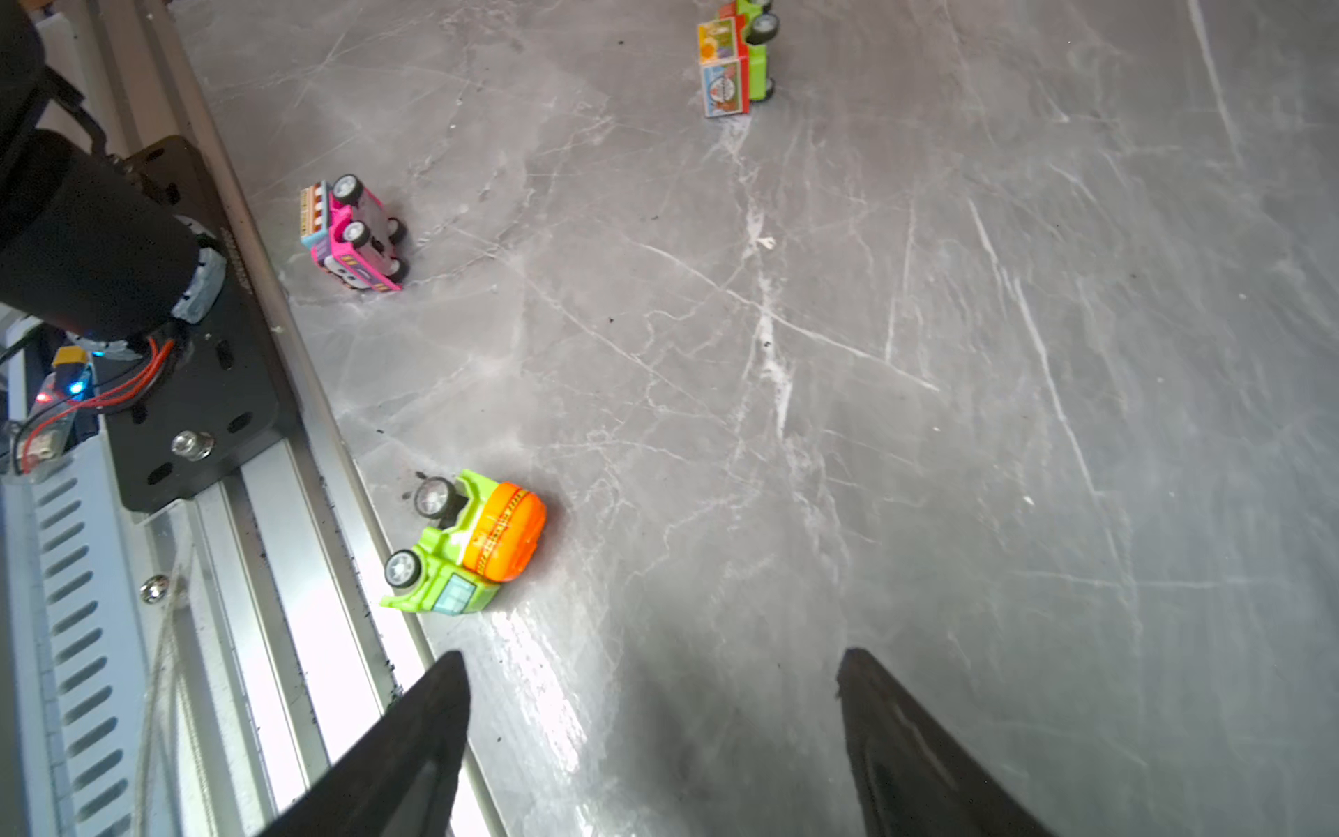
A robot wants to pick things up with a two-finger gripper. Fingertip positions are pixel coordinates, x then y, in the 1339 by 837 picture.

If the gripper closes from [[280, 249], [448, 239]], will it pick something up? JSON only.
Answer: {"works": true}

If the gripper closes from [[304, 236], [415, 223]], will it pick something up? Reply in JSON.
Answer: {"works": true}

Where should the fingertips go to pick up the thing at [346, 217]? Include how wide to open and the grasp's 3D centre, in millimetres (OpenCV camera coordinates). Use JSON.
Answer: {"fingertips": [[306, 261], [417, 234]], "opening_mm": 54, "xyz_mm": [-138, -69, 223]}

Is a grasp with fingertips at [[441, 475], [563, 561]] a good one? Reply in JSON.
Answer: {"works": true}

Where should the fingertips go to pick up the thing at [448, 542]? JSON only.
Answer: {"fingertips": [[452, 654], [510, 452]]}

